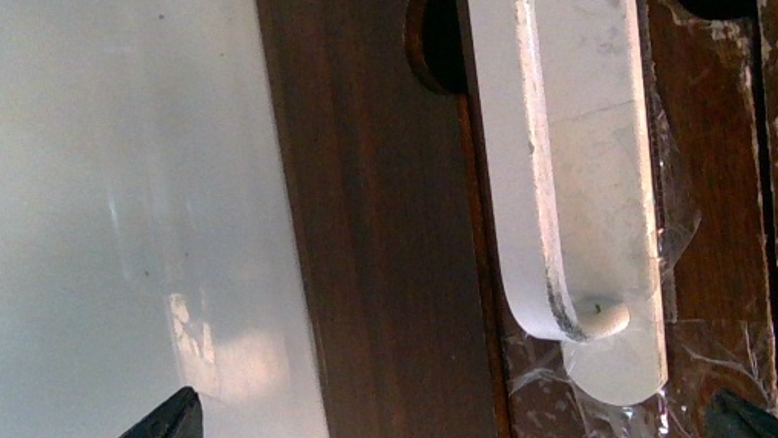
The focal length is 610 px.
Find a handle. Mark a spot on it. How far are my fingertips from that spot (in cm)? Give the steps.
Where the fingertips would meet: pixel (447, 409), depth ~ 10.0 cm
Handle: pixel (561, 89), depth ~ 14.1 cm
Forward = object depth - fingertip depth = 14.1 - 10.0 = 4.1 cm
Right of the fingertips ~ 3.0 cm
Down from the fingertips ~ -6.5 cm
Total distance = sqrt(forward**2 + right**2 + down**2) = sqrt(4.1**2 + 3.0**2 + (-6.5)**2) = 8.2 cm
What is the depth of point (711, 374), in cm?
13.9
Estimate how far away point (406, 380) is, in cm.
22.9
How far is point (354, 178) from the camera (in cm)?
22.8
